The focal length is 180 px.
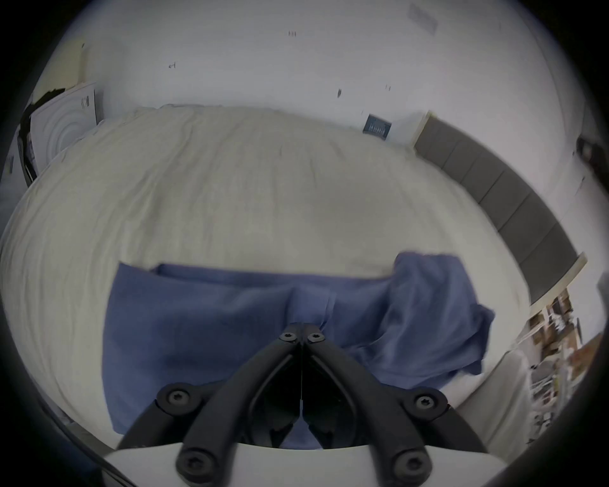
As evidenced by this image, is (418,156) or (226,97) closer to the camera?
(226,97)

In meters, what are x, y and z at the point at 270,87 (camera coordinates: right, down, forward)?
(-0.186, -0.838, 0.717)

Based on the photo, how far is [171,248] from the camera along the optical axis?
0.156 meters

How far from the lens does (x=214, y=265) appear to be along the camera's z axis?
16.3 cm

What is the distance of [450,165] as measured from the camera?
2.196ft

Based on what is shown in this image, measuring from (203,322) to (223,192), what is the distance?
175 mm

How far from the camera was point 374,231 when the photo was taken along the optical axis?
0.270m

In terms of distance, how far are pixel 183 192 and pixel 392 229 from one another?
33.2cm

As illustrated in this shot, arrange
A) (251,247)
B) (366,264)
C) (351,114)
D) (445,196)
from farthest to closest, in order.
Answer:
(351,114) > (445,196) > (366,264) > (251,247)

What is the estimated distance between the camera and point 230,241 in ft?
0.608

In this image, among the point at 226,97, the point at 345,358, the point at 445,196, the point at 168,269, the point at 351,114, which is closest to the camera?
the point at 345,358

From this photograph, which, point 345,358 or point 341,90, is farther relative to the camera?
point 341,90

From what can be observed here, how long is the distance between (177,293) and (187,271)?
26 mm

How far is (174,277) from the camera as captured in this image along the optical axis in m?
0.138

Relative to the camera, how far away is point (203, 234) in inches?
7.05

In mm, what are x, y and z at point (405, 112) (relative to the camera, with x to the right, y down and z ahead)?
(653, -857, 841)

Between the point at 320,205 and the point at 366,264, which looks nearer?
the point at 366,264

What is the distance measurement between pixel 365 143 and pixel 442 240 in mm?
504

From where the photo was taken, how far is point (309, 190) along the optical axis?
0.284m

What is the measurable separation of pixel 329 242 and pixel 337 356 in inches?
6.63

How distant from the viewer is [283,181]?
0.921 feet

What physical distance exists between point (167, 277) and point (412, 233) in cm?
37.4

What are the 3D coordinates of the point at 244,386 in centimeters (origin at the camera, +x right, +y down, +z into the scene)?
(-2.1, 5.0, 4.9)
